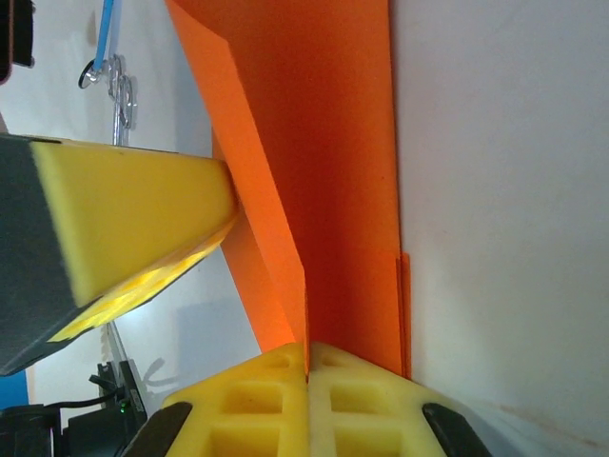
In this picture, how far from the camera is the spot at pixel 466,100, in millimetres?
64 millimetres
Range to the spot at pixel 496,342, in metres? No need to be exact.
0.06 metres
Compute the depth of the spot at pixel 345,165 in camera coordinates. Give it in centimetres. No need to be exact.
8 centimetres
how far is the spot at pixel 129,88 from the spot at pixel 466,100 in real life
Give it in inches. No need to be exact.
13 inches
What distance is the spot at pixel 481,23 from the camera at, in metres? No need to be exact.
0.06 metres
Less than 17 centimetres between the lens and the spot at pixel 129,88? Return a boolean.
false
